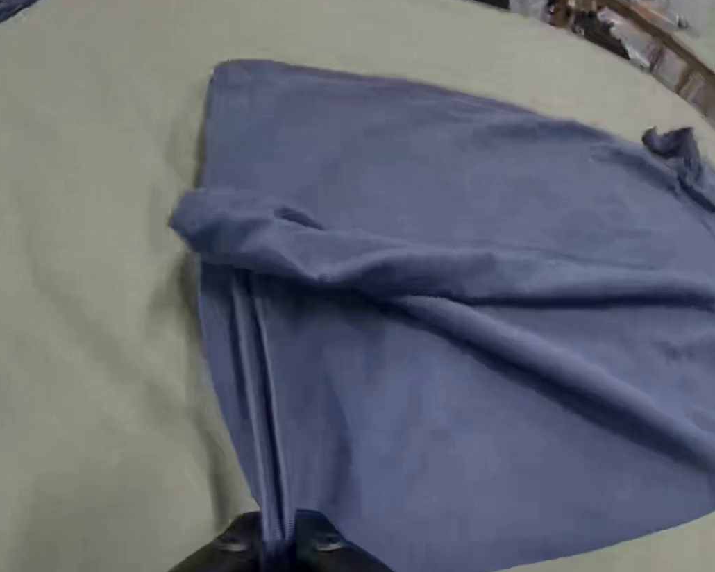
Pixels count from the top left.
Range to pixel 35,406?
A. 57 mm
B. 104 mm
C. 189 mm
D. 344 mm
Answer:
B. 104 mm
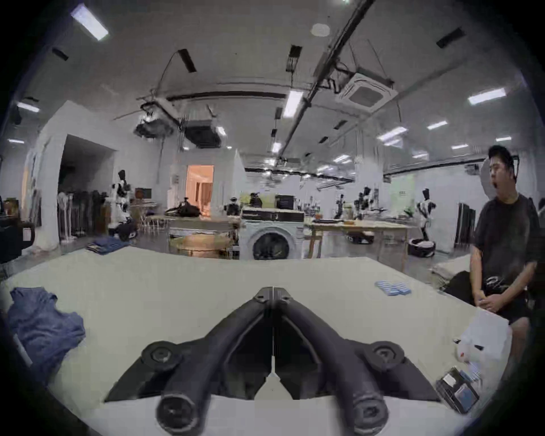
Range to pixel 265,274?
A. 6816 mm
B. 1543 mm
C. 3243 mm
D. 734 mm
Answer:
D. 734 mm
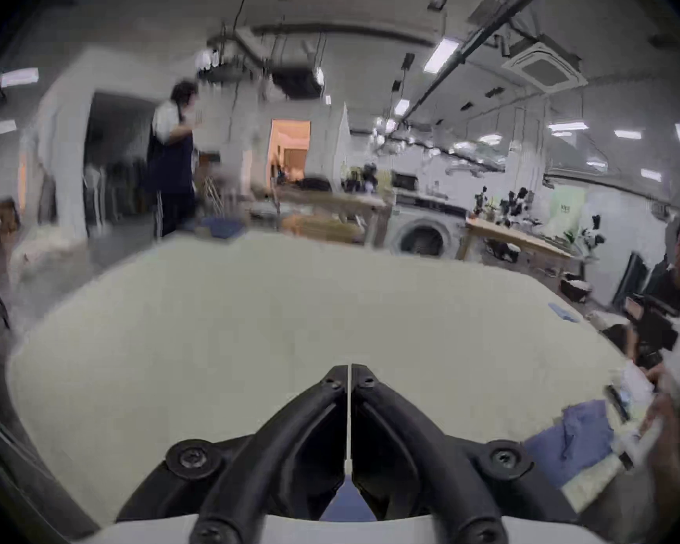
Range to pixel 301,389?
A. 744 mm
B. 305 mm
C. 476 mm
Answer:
B. 305 mm
